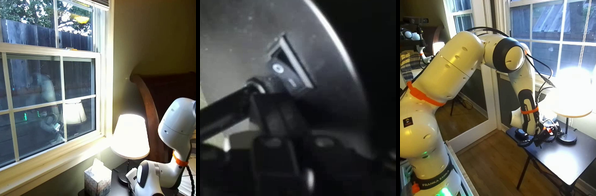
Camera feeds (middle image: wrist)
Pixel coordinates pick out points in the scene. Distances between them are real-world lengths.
Question: Let me check the distance from the spot at 354,30 to the spot at 330,100. Tell me briefly.
Answer: Looks like 2.5cm.

Question: Would you say the spot at 390,124 lies more than 30cm from where the camera is? True or false?
Answer: false

Question: what is distance of the spot at 330,100 to the camera
Tell me briefly.
Answer: About 15.4cm.

Question: the depth at the spot at 320,48? Tell me briefly.
Answer: Around 14.6cm.

